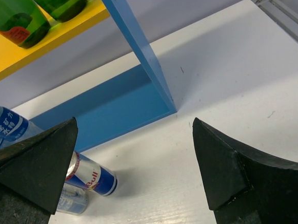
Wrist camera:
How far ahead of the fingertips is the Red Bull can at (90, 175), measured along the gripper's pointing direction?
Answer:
~41mm
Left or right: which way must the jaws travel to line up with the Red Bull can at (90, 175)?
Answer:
left
